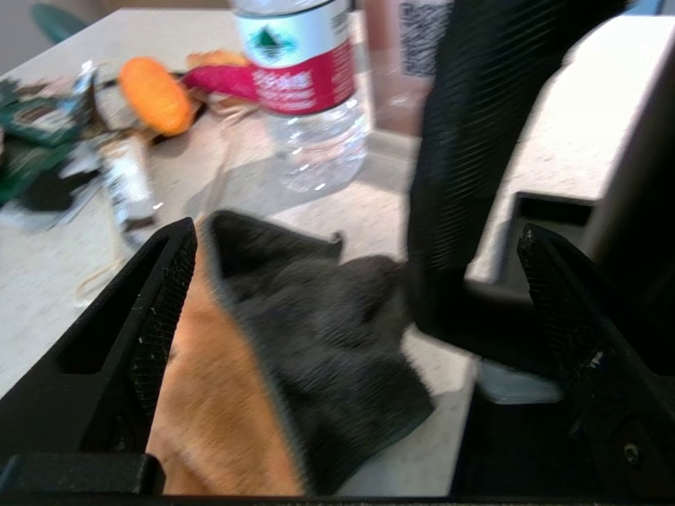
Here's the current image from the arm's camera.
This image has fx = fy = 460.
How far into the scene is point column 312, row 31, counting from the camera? 24.0 cm.
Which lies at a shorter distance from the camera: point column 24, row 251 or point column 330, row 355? Point column 330, row 355.
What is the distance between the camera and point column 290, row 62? 24.9 cm.
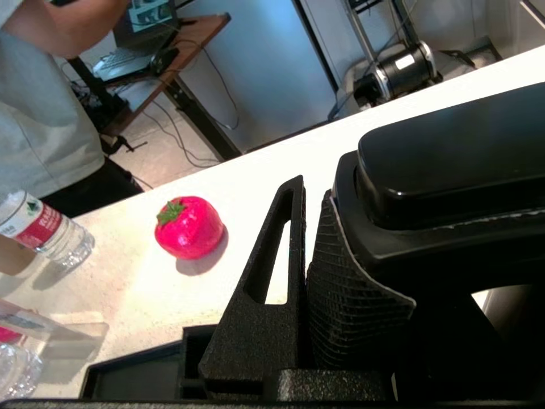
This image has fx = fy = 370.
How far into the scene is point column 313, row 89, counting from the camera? 178.1 cm.
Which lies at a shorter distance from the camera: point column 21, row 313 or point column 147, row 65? Point column 21, row 313.
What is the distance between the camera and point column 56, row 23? 75.0 cm.
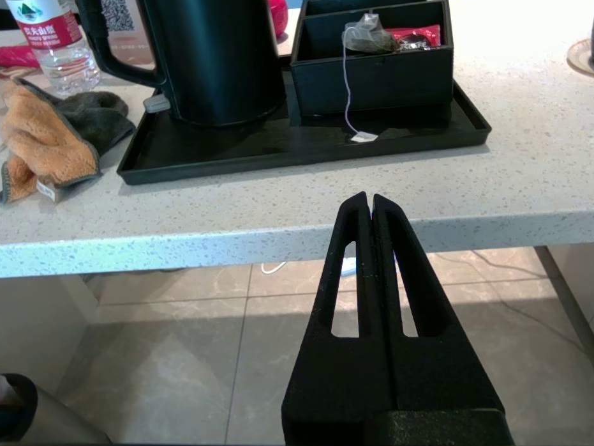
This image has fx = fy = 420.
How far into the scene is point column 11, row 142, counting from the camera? 41.6 cm.
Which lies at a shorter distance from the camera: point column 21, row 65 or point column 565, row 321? Point column 21, row 65.
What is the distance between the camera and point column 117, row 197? 40.6 cm.
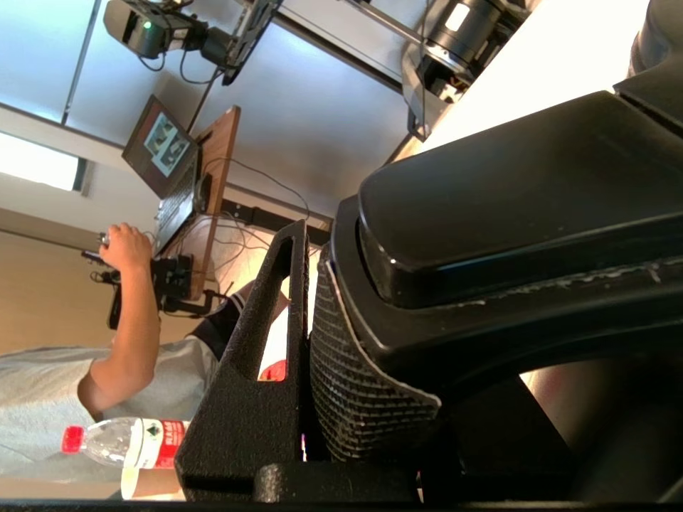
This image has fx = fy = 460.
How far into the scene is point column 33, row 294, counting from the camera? 253.6 cm.
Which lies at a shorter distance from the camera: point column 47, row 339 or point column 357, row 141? Point column 357, row 141.
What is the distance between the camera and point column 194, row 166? 131.7 cm.
